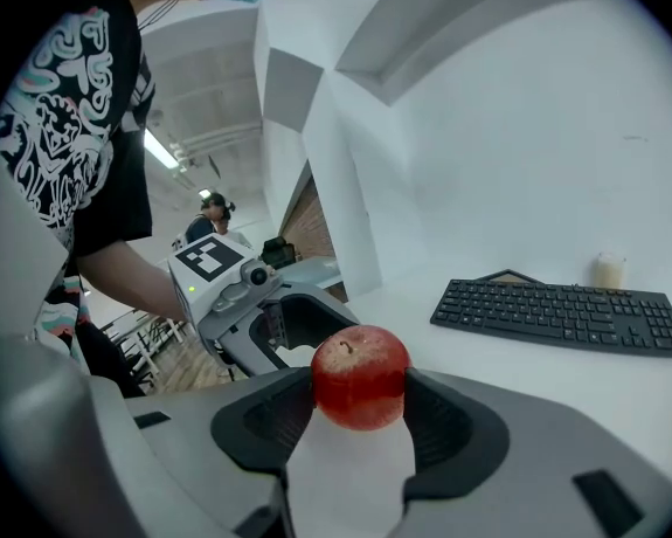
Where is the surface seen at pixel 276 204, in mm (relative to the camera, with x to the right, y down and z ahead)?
(-1007, -1088, 2854)

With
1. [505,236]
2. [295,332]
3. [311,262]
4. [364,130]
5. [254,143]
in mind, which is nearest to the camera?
[295,332]

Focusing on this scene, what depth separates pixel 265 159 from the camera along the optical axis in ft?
8.130

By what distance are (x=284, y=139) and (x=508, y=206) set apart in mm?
1605

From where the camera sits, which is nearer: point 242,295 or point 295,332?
point 242,295

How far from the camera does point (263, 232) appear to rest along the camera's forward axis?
4492mm

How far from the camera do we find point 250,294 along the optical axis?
17.7cm

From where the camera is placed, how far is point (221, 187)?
12.128 feet

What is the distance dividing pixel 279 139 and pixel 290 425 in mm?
1912

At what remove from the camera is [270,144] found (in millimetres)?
1866

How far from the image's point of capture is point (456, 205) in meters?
0.411

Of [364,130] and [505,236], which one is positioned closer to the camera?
[505,236]

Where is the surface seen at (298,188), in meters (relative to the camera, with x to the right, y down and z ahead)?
(-0.340, -0.715, 1.514)

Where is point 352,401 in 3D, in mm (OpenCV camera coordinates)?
(8, 74, 84)

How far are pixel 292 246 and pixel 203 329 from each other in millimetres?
2543

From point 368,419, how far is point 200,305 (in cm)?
16.8

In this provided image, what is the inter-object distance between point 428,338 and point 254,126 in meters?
3.172

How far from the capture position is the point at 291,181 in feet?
4.870

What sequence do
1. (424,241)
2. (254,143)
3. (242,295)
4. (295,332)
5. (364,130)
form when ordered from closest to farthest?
(242,295) < (295,332) < (364,130) < (424,241) < (254,143)

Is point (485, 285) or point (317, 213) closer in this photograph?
point (485, 285)

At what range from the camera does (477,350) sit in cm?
18.8

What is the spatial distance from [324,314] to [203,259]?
145 mm

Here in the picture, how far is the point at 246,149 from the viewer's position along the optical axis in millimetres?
2770
